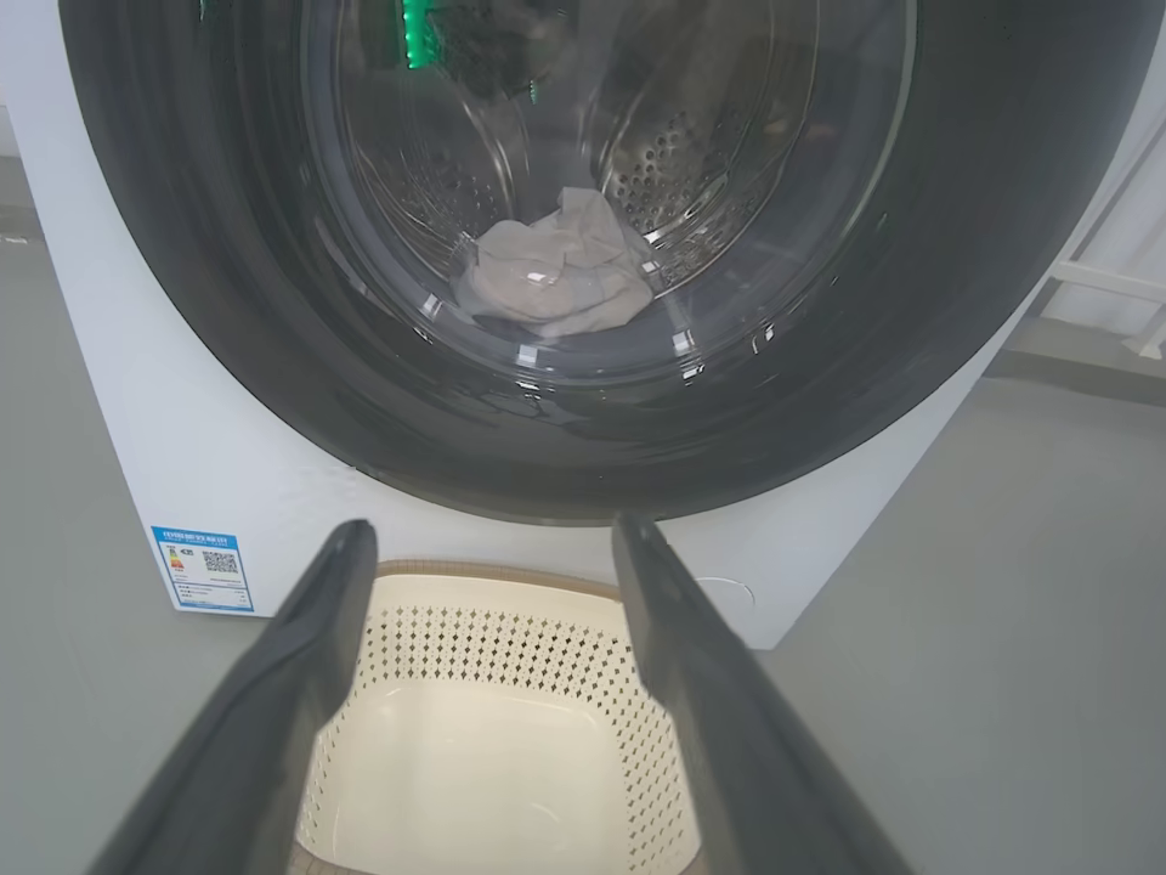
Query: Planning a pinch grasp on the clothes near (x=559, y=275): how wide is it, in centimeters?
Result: about 11.3 cm
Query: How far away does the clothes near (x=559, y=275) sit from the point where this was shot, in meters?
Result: about 0.382 m
